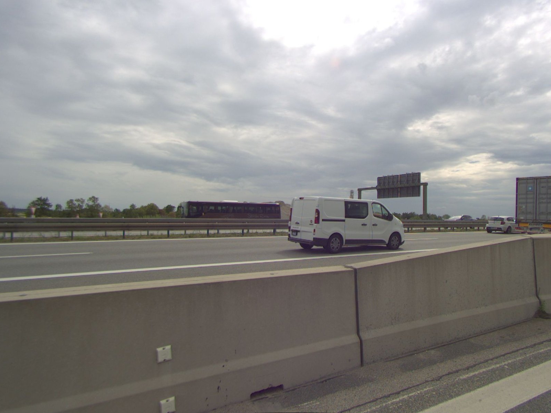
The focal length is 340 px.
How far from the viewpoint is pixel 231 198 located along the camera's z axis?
1714 inches

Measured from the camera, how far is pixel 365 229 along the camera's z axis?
12512 mm

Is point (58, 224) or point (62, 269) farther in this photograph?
point (58, 224)

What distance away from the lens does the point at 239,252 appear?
11061mm

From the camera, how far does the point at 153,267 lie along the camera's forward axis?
830 cm

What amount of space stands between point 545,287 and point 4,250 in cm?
1374

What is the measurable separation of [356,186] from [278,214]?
202 feet

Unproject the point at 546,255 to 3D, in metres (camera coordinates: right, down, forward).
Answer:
(4.23, 0.74, 5.01)

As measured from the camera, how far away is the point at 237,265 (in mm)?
8645

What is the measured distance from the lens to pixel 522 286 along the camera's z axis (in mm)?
4742

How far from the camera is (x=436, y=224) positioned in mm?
31724

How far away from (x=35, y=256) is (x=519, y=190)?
82.2 feet

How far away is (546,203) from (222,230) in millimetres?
19965

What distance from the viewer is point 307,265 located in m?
8.64

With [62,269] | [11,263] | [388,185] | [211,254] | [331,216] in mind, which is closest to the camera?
[62,269]

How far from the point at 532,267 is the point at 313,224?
22.7ft

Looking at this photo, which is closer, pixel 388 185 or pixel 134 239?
pixel 134 239

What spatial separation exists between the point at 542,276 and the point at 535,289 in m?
0.26

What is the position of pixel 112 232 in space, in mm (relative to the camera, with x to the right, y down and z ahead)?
(-8994, 1374, 19418)

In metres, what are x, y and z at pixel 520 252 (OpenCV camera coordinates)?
(3.62, 0.65, 4.78)

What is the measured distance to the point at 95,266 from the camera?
8.44 metres

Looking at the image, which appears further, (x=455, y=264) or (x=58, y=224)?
(x=58, y=224)

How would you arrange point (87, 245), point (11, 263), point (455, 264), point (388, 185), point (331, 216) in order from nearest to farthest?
1. point (455, 264)
2. point (11, 263)
3. point (331, 216)
4. point (87, 245)
5. point (388, 185)
